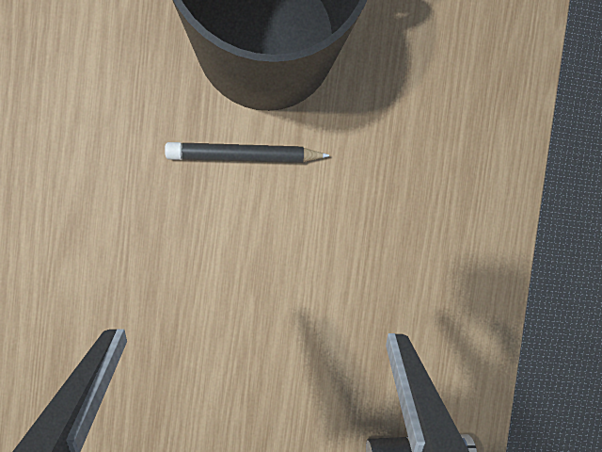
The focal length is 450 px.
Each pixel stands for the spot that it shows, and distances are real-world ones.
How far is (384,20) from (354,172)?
3.98 inches

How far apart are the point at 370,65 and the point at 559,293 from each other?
1.154 metres

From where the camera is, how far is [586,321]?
3.987 ft

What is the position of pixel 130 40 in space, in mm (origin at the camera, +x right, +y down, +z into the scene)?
(-106, -116, 278)

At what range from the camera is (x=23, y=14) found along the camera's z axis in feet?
0.891

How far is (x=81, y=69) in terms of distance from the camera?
0.906 feet

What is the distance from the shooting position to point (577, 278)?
3.957 ft

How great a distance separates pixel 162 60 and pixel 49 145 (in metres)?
0.087

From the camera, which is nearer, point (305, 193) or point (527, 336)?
point (305, 193)

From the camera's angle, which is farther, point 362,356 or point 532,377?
point 532,377

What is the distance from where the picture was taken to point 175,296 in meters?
0.289

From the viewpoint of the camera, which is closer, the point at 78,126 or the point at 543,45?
the point at 78,126

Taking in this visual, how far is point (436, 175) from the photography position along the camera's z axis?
30.1cm

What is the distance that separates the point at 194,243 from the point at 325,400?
138 millimetres

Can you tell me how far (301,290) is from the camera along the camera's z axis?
0.297 meters

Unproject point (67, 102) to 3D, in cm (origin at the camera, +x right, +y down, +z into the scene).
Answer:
(-14.5, -7.6, 27.7)

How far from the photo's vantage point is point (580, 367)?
1.221 m
